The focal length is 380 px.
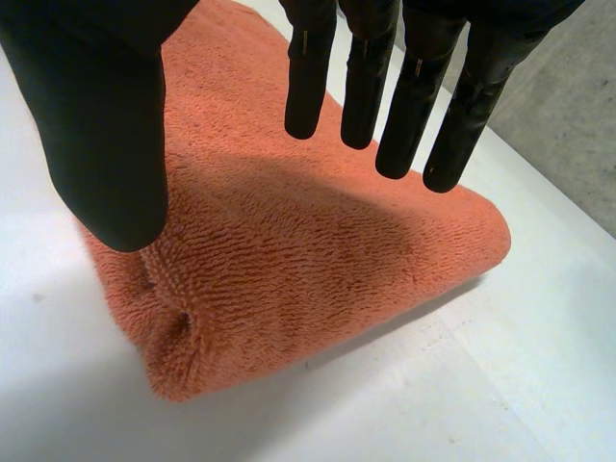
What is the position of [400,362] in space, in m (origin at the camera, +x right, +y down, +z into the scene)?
(0.045, 0.063, 0.178)

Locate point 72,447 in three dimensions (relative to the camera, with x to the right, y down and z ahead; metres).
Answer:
(-0.063, 0.059, 0.102)

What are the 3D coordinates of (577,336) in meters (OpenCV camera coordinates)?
(0.206, 0.082, 0.283)

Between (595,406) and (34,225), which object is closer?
(34,225)

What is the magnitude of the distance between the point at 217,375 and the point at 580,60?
2.400 ft

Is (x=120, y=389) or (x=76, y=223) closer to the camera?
(x=120, y=389)

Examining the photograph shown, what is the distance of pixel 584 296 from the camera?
34.3 centimetres

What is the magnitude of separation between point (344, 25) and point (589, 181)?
18.80 inches

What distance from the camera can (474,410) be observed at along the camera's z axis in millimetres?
180

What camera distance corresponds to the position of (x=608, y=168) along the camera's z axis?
0.58m

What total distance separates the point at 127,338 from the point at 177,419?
3.1 cm

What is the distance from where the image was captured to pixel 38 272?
0.13 meters

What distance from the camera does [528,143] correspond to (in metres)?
0.66

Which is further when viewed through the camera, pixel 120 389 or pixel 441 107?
pixel 441 107

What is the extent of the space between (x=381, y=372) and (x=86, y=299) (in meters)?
0.12

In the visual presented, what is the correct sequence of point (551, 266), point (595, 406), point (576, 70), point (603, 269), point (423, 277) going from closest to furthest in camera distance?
point (423, 277) → point (595, 406) → point (551, 266) → point (603, 269) → point (576, 70)

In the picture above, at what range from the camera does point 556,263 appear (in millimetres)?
368

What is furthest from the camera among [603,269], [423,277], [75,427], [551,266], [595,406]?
[603,269]

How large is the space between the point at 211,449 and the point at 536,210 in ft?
1.56

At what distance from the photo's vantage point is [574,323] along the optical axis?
293 millimetres

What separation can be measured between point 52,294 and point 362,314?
11.0 cm

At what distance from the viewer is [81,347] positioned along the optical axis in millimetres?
118

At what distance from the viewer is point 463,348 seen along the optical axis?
0.21 meters
